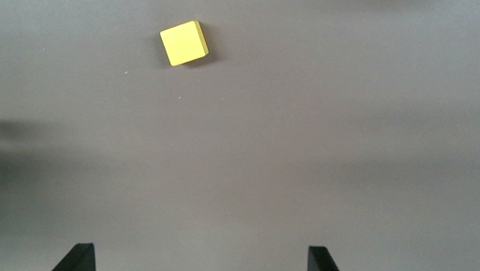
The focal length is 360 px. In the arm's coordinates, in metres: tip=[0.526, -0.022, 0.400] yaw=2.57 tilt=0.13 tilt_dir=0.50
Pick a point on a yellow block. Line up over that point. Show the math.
Yellow block: at (183, 39)
Spot straight below the gripper: (235, 101)
Gap right in the image ≈ -0.068 m
Gap up in the image ≈ 0.093 m
Image right, in the arm's axes = (cos(yaw), sin(yaw)) = (cos(2.57), sin(2.57)) = (-0.841, 0.541)
Image up, in the arm's axes = (-sin(yaw), cos(yaw)) = (-0.541, -0.841)
Move = gap right × image right + gap up × image up = -0.068 × (-0.841, 0.541) + 0.093 × (-0.541, -0.841) = (0.007, -0.115) m
New position = tip + move = (0.526, -0.022) + (0.007, -0.115) = (0.533, -0.137) m
Distance to move = √(0.007² + (-0.115)²) = 0.115 m
Lined up to begin with (within 0.02 m)? 0.115 ≥ 0.02, so no
